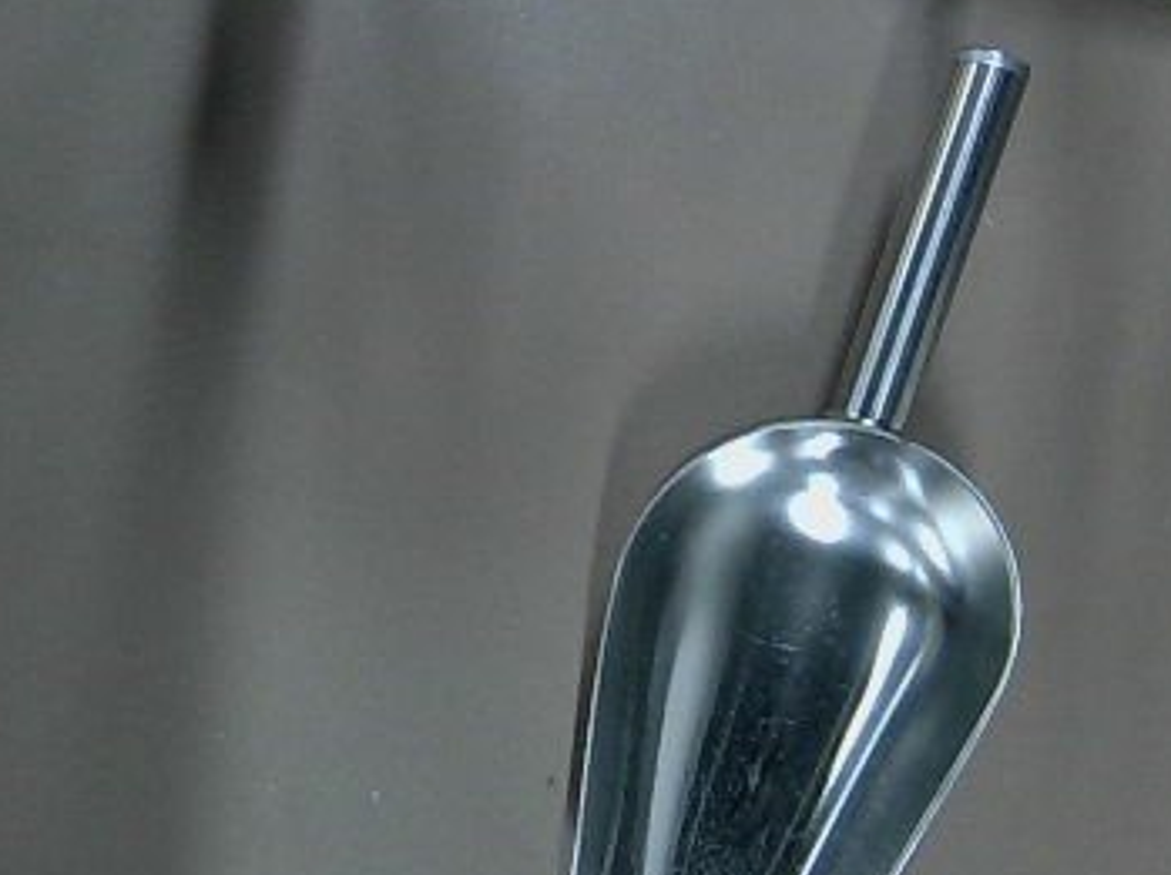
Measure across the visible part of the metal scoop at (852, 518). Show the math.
Physical size ≈ 8.1 cm
Opposite edges: (717, 446), (1019, 607)
Size in the image = √((1019 − 717)² + (607 − 446)²) = 342 px
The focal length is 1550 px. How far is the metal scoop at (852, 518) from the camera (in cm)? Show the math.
Depth = focal length × physical size ÷ size in the image = 1550 × 8.1 ÷ 342 = 36.7 cm
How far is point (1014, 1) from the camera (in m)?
0.425
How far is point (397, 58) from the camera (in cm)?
41.9
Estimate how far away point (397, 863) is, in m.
0.401
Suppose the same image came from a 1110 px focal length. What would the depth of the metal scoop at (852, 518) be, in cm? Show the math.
Depth = focal length × physical size ÷ size in the image = 1110 × 8.1 ÷ 342 = 26.3 cm
